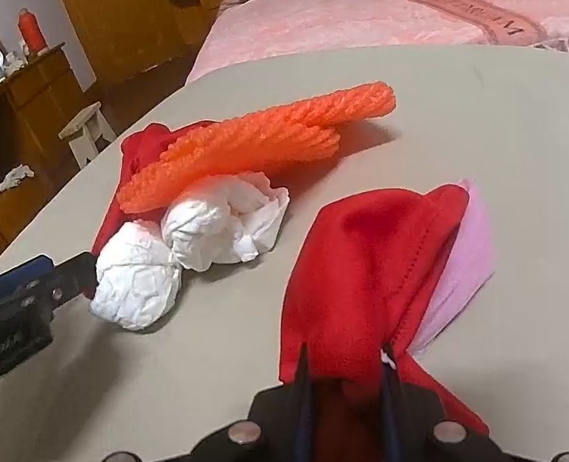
(1) how far is the spot at pixel (116, 459) from the spot at pixel (53, 231) in real life
Report lengths in mm. A rough figure will do. Tell me briefly.
Solution: approx 359 mm
(2) Which is more close to camera, the spot at pixel (116, 459) or the spot at pixel (507, 392)? Tell me briefly.
Solution: Should be the spot at pixel (116, 459).
(3) How far away does the spot at pixel (53, 231) sit from the point where this was shot, in mm? A rough figure will do. Tell me briefly.
Solution: Roughly 362 mm.
(4) I want to know how far the spot at pixel (186, 15) is from the camera. Report lengths in mm. A rough figure will do. Tell me briefly.
Solution: The camera is 3001 mm from the spot at pixel (186, 15).
(5) closer one? the spot at pixel (128, 69) / the spot at pixel (169, 113)
Tell me briefly.
Solution: The spot at pixel (169, 113) sits closer.
(6) How far away does the spot at pixel (99, 201) sit from the point where this was shot, in mm? A rough figure will do. Tell me briefly.
Solution: Looks like 369 mm.
(7) What's the straight distance from the spot at pixel (99, 201) over to the spot at pixel (169, 113), in mm? A rough figure will do. Tell me briefly.
Solution: 168 mm or so.
